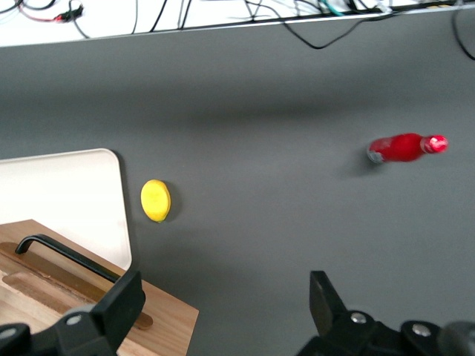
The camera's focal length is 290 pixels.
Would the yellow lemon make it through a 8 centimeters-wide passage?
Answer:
Yes
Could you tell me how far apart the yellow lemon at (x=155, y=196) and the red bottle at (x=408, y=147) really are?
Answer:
47.4 centimeters
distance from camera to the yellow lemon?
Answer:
57.1 centimeters
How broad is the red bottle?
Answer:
5.0 centimeters
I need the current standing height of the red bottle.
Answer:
18.4 centimeters
